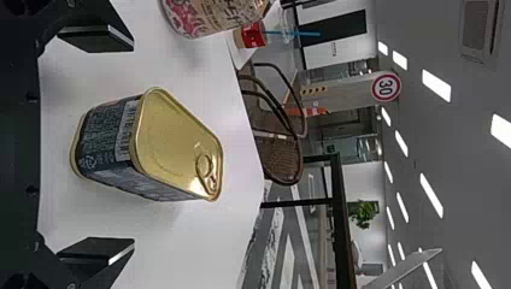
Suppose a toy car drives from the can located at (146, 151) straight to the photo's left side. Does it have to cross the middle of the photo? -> no
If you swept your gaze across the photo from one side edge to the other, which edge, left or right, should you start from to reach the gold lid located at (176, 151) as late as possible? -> right
